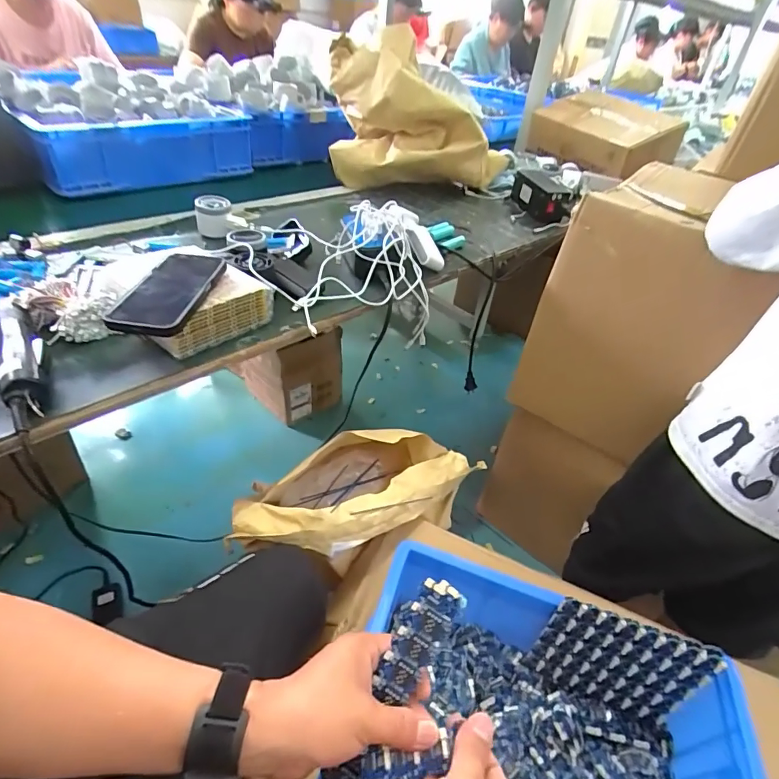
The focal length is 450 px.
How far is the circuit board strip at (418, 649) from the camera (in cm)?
36.3
